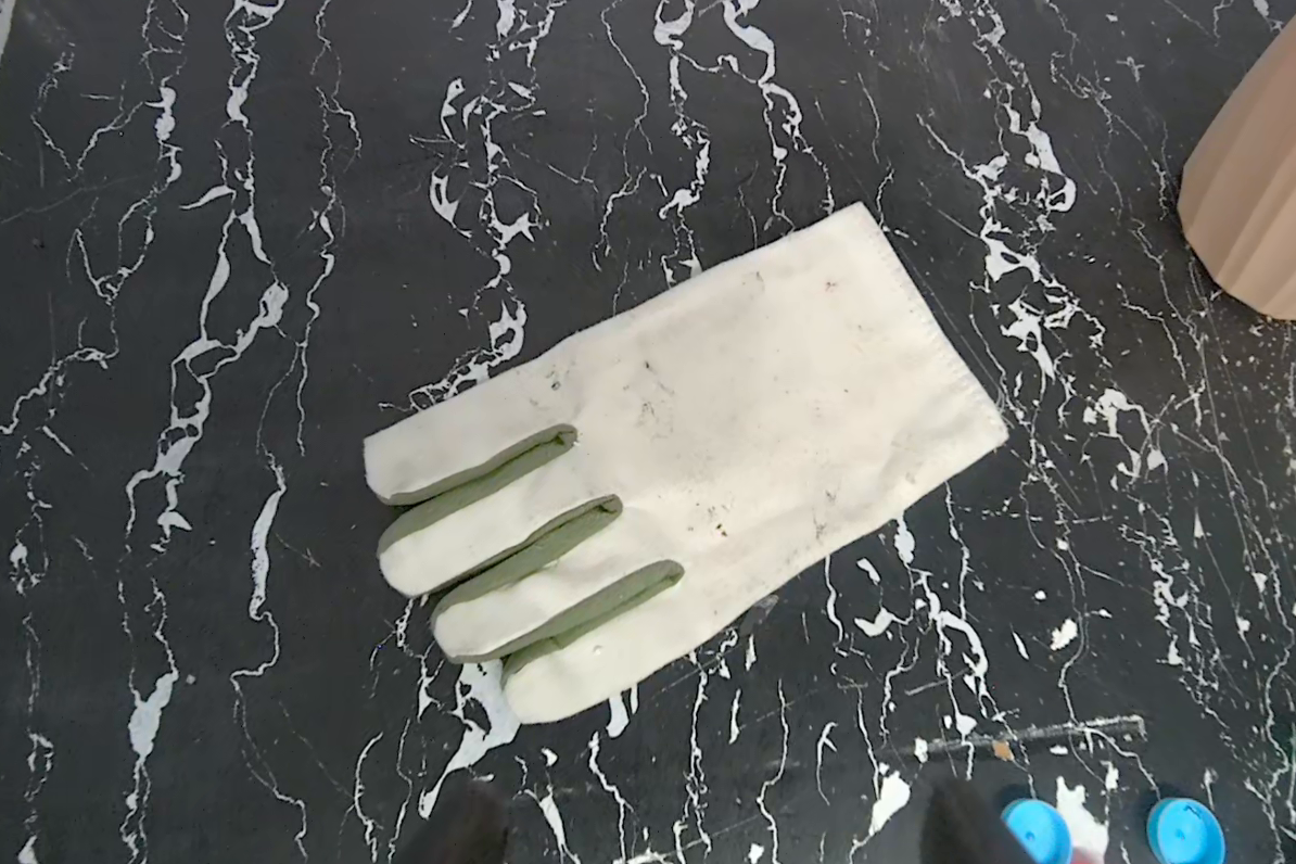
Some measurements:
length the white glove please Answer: 24.7 centimetres
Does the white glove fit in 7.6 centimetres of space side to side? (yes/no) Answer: no
